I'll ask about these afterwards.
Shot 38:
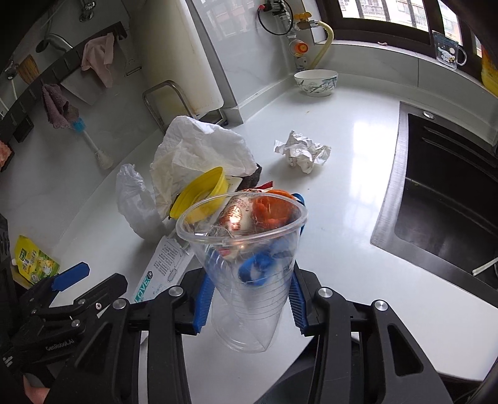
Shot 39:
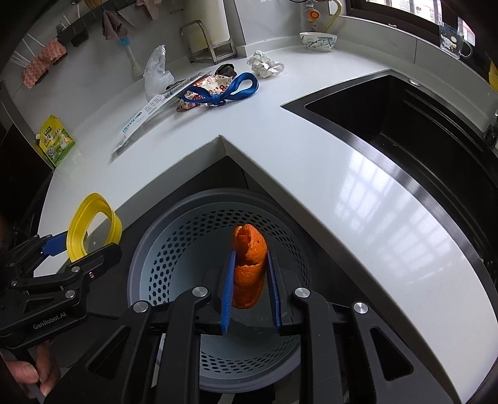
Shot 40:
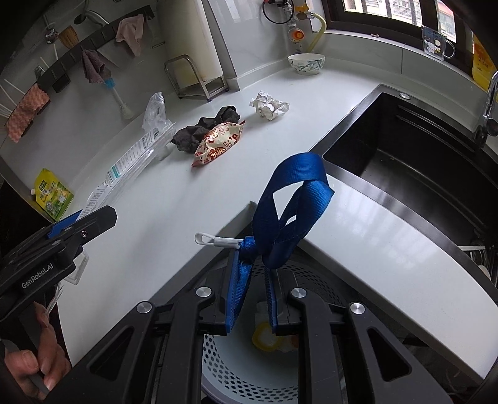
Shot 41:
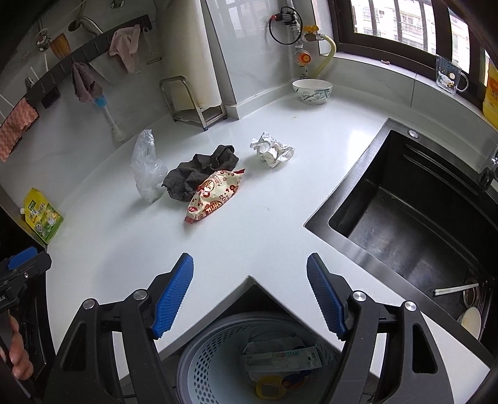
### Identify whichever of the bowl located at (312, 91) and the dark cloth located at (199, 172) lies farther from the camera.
bowl

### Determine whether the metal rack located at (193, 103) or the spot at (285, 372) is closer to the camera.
spot at (285, 372)

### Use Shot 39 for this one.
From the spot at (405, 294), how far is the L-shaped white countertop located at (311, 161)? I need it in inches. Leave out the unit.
5.7

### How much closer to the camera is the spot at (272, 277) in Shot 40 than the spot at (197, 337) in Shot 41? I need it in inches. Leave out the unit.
5.5

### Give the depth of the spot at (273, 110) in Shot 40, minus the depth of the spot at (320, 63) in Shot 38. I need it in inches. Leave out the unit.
-3.9

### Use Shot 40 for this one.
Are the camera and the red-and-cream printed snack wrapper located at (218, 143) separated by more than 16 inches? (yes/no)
no

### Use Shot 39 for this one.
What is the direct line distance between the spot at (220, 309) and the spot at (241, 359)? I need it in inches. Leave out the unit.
9.2

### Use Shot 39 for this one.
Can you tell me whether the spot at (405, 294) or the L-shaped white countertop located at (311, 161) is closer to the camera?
spot at (405, 294)

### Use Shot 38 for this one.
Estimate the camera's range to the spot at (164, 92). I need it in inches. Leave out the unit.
13.6

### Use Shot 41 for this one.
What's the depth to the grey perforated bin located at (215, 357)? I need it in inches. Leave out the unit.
11.4

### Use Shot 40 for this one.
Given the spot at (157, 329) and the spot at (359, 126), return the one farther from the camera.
spot at (359, 126)

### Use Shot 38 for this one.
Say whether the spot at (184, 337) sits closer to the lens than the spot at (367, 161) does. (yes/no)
yes

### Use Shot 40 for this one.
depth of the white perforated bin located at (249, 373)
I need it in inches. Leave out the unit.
10.7

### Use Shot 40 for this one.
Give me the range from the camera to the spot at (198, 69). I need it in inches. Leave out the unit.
15.3

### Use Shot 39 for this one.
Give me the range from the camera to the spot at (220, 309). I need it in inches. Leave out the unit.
2.8

